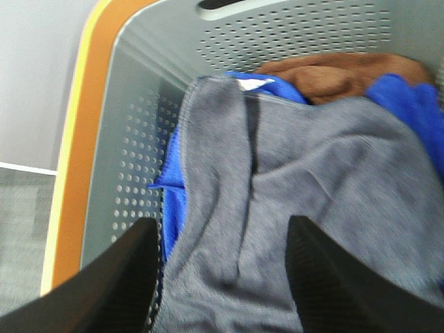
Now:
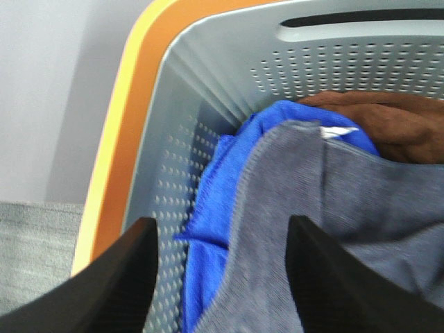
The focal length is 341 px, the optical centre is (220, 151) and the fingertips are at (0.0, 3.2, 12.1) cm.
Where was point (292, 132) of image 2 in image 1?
[210, 83]
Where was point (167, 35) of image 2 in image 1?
[113, 26]
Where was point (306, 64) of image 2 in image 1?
[237, 38]
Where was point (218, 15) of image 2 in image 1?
[149, 6]
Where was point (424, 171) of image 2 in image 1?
[332, 107]
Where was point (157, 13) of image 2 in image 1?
[100, 11]
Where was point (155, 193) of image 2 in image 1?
[122, 149]
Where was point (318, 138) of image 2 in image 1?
[237, 89]
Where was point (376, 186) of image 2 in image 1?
[299, 126]
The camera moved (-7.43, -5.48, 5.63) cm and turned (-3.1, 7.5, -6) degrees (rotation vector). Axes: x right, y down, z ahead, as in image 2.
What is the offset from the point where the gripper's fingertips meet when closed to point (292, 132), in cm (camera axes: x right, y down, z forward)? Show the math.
Match in image 1: (210, 83)
Lens distortion: small
Corrected for the turn = (210, 83) rotated by (3.1, -7.5, 6) degrees = (173, 60)
Parallax in x = 173 - 292 = -119 px
Pixels from centre = 173 - 220 = -47 px
Depth = (focal length · move right - pixels from centre · move ahead) / parallax = (341 · (-7.43) - (-47) · 5.63) / (-119) = (-2533.63 - (-264.61)) / (-119) = -2269.02 / (-119) = 19.1 cm
Right of the camera = (x - centre x) · depth / focal length = (292 - 220) · 19.1 / 341 = 4.0 cm
Down from the camera = (y - centre y) · depth / focal length = (132 - 151) · 19.1 / 341 = -1.1 cm
From the fingertips = (right, down, depth) - fingertips = (4.0, -1.1, 19.1) - (0.0, 3.2, 12.1) = (4.0, -4.3, 7.0) cm
Is that point where the fingertips would close? no
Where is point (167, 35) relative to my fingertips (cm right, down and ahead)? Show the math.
Match in image 1: (113, 26)
Lens distortion: small
Corrected for the turn = (113, 26) rotated by (3.1, -7.5, 6) degrees = (74, -16)
Parallax in x = 74 - 167 = -93 px
Pixels from centre = 74 - 220 = -146 px
Depth = (focal length · move right - pixels from centre · move ahead) / parallax = (341 · (-7.43) - (-146) · 5.63) / (-93) = (-2533.63 - (-821.98)) / (-93) = -1711.65 / (-93) = 18.4 cm
Right of the camera = (x - centre x) · depth / focal length = (167 - 220) · 18.4 / 341 = -2.9 cm
Down from the camera = (y - centre y) · depth / focal length = (35 - 151) · 18.4 / 341 = -6.3 cm
From the fingertips = (right, down, depth) - fingertips = (-2.9, -6.3, 18.4) - (0.0, 3.2, 12.1) = (-2.9, -9.5, 6.3) cm
Is that point where the fingertips would close? no
